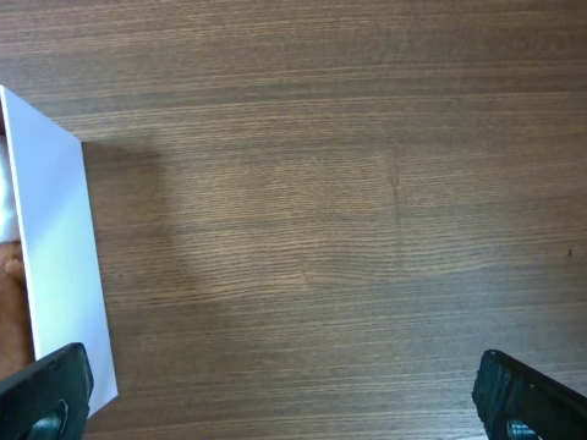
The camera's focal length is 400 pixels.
Relative to the camera, the surface at (586, 199) sits at a depth of 0.32m.
The surface at (428, 281) is at a depth of 0.30m.
The image puts the surface at (166, 408) at a depth of 0.28m.
The surface at (338, 247) and the surface at (503, 405) differ in depth, and the closer of them is the surface at (503, 405).
From the lens, the surface at (235, 353) is about 0.28m away.
